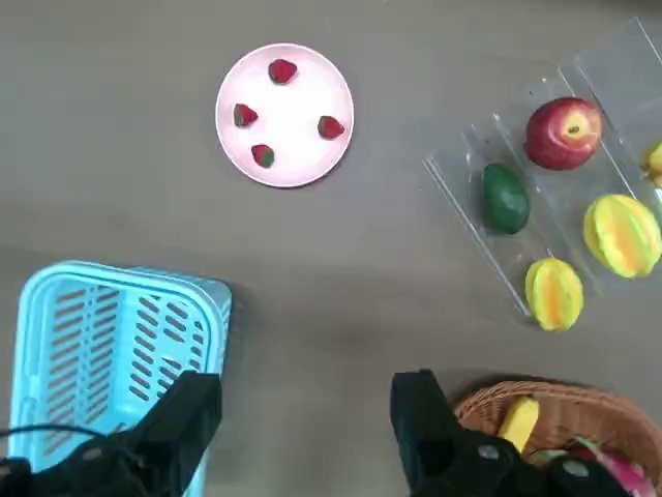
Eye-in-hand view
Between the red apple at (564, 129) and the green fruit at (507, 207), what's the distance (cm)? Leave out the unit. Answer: 11.8
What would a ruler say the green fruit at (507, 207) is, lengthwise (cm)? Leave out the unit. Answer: 8.7
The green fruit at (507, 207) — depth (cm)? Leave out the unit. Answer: 52.1
